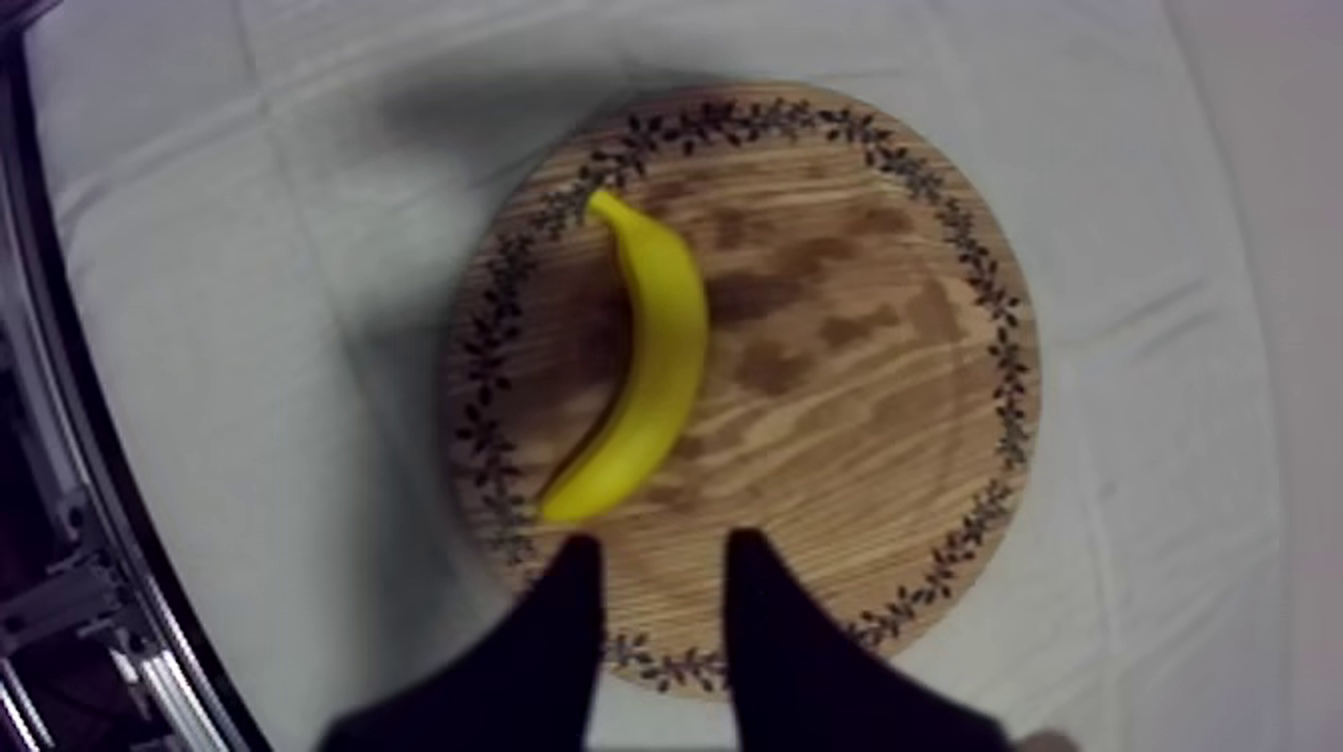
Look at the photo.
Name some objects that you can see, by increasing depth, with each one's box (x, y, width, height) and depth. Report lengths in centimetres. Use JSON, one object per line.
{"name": "yellow banana", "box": [540, 190, 169, 332], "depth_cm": 32.8}
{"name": "round wooden board", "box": [444, 84, 595, 614], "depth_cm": 38.2}

